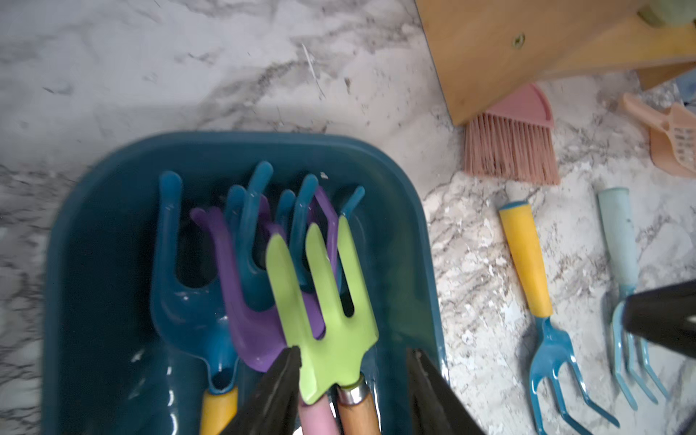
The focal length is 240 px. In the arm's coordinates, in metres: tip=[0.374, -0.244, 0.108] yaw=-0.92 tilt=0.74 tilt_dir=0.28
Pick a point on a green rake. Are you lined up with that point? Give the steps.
Green rake: at (324, 299)
Where the gripper would land if lowered straight down: (321, 329)
Offset right in the picture: about 0.001 m
Offset up in the picture: about 0.017 m
Picture right, in the arm's axes = (cos(yaw), sin(yaw)) = (cos(-0.92), sin(-0.92)) = (0.606, -0.796)
Picture up, in the arm's axes = (-sin(yaw), cos(yaw)) = (0.796, 0.606)
Move = offset right * picture right + offset up * picture up = 0.001 * (0.606, -0.796) + 0.017 * (0.796, 0.606) = (0.014, 0.010) m
New position = tip + move = (0.374, -0.244) + (0.014, 0.010) = (0.388, -0.234) m
Length of the move = sqrt(0.014^2 + 0.010^2) = 0.017 m
Lined up (within 0.02 m)? 0.017 < 0.02, so yes
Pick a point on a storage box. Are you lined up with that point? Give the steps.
Storage box: at (112, 226)
Where the gripper would land if lowered straight down: (321, 329)
Offset right in the picture: about -0.102 m
Offset up in the picture: about 0.053 m
Picture right, in the arm's axes = (cos(yaw), sin(yaw)) = (cos(-0.92), sin(-0.92)) = (0.606, -0.796)
Picture up, in the arm's axes = (-sin(yaw), cos(yaw)) = (0.796, 0.606)
Move = offset right * picture right + offset up * picture up = -0.102 * (0.606, -0.796) + 0.053 * (0.796, 0.606) = (-0.020, 0.113) m
New position = tip + move = (0.374, -0.244) + (-0.020, 0.113) = (0.354, -0.131) m
Length of the move = sqrt((-0.020)^2 + 0.113^2) = 0.115 m
Lined up (within 0.02 m)? 0.115 >= 0.02, so no
